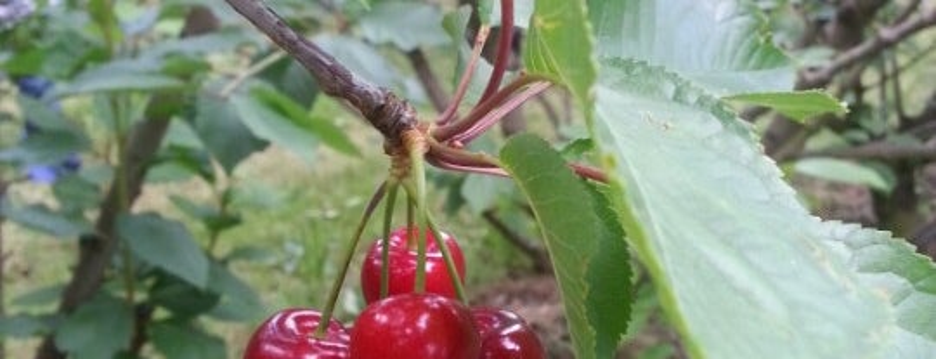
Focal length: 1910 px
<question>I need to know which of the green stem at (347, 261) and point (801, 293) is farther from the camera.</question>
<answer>The green stem at (347, 261).</answer>
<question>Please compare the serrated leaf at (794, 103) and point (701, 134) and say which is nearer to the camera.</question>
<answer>Point (701, 134).</answer>
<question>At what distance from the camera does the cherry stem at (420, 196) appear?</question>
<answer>385 mm.</answer>
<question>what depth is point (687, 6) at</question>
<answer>449 mm.</answer>
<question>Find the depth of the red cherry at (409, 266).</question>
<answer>426 mm.</answer>
